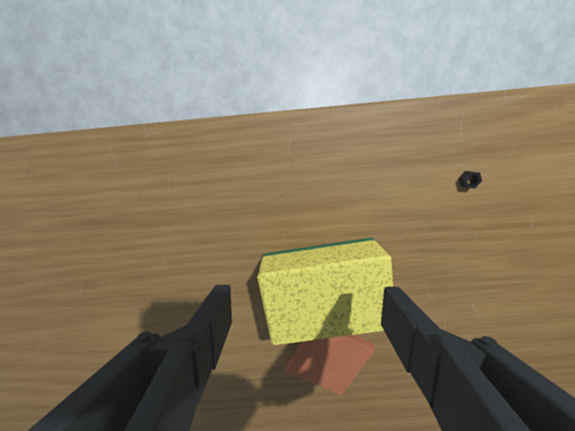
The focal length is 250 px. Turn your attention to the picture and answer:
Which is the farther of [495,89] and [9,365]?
[495,89]

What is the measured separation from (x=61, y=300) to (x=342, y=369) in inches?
10.79

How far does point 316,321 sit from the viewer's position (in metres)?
0.188

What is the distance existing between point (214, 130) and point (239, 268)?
0.388ft

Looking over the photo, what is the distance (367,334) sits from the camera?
0.781 ft

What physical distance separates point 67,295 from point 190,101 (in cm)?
97.7

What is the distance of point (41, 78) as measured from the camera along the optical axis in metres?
0.995

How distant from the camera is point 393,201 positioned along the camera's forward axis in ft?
0.670

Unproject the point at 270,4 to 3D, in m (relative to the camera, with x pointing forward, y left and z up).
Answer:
(0.927, 0.063, 0.797)

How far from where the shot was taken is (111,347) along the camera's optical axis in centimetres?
24.3

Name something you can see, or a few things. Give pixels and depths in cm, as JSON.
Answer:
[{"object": "sponge", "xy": [324, 290], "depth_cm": 18.1}, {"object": "nut", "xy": [473, 181], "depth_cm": 19.7}, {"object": "tile", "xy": [331, 361], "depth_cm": 23.7}]

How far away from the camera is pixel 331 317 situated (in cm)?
18.7

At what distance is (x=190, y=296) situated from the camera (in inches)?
8.98

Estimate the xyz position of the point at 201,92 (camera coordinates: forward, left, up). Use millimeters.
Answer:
(1006, 351, 505)

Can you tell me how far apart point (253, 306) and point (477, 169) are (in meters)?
0.223

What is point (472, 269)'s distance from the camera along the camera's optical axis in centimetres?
22.0

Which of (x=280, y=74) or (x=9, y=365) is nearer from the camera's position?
(x=9, y=365)

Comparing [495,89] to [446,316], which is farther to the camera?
[495,89]
